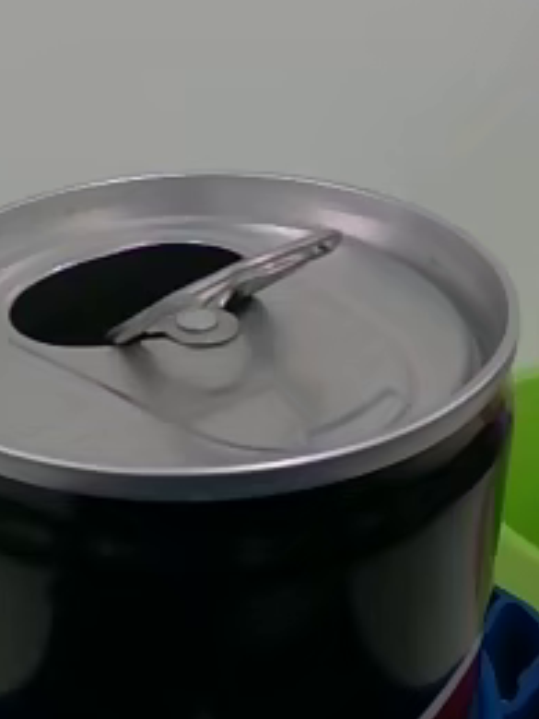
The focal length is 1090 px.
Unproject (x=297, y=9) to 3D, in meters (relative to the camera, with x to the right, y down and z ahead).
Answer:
(0.009, -0.108, 0.326)

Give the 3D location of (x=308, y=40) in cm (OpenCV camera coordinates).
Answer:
(1.2, -10.0, 33.1)

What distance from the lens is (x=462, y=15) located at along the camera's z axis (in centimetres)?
35.1

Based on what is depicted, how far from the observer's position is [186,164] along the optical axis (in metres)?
0.330

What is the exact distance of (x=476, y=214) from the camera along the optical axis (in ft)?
1.259

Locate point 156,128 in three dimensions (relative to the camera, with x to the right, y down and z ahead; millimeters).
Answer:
(-34, -70, 322)

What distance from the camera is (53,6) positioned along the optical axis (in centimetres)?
29.6

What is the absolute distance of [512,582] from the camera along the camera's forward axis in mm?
310

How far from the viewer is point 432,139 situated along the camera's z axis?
365 millimetres

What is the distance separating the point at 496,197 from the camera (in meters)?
0.385

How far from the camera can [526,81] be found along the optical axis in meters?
0.371

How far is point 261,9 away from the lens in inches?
12.65
